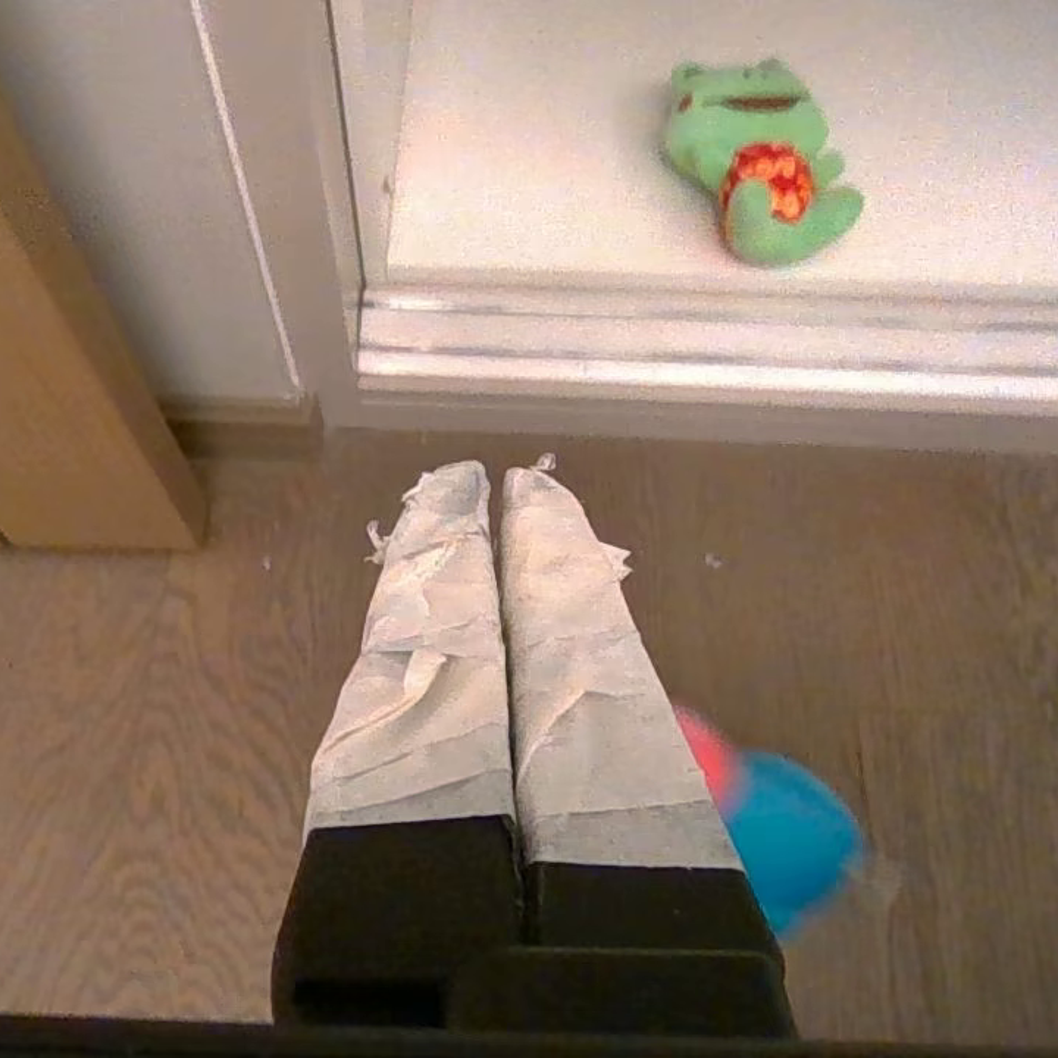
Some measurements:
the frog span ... 17.5 cm
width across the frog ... 10.5 cm
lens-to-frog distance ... 71.7 cm
